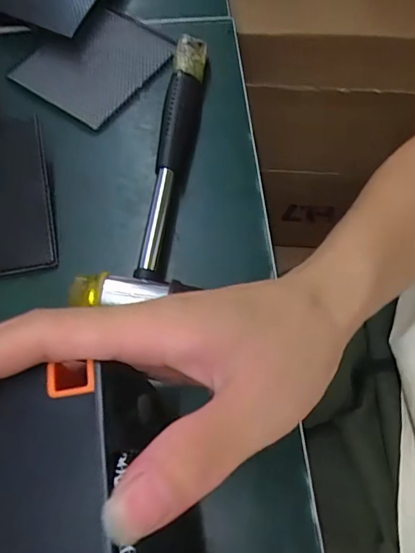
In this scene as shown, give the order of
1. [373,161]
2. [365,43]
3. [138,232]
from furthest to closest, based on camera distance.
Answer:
[365,43] > [373,161] > [138,232]

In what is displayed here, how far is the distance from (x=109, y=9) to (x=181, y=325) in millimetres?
356

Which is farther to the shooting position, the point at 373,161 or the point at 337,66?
the point at 337,66

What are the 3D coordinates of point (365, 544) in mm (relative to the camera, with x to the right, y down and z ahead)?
(136, 230, 386)

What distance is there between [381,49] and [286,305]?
0.814 meters

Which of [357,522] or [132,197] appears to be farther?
[357,522]

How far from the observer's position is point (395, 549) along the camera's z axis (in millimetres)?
378

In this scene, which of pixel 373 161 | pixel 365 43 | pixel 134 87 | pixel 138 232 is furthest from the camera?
pixel 365 43

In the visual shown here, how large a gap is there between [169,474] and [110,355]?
0.046m

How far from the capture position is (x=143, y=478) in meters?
0.136

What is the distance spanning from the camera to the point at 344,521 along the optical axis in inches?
15.44

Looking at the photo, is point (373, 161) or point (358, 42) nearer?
point (373, 161)

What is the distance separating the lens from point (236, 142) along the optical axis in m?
0.358

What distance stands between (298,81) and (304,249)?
328 millimetres

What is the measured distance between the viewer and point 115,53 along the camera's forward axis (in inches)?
15.60

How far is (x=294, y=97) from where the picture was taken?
57.5cm

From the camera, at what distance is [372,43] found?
32.33 inches

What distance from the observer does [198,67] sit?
370 mm

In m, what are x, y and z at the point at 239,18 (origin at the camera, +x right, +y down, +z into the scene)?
(0.056, -0.452, 0.826)

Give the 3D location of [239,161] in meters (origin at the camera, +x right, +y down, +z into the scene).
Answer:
(0.024, -0.087, 0.352)

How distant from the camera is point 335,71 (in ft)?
2.892

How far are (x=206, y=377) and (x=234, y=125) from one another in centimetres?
25.0

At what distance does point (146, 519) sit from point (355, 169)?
2.061 feet
